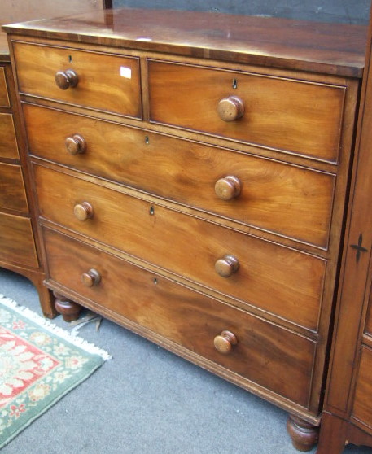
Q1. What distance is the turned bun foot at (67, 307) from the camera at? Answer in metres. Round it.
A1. 3.0 m

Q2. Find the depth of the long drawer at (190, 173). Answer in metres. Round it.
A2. 2.3 m

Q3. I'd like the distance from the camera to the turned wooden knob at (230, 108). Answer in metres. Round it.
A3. 2.1 m

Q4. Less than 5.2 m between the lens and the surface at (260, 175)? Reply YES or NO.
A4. YES

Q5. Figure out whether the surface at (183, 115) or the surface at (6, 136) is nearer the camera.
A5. The surface at (183, 115)

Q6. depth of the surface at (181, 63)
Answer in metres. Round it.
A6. 2.2 m

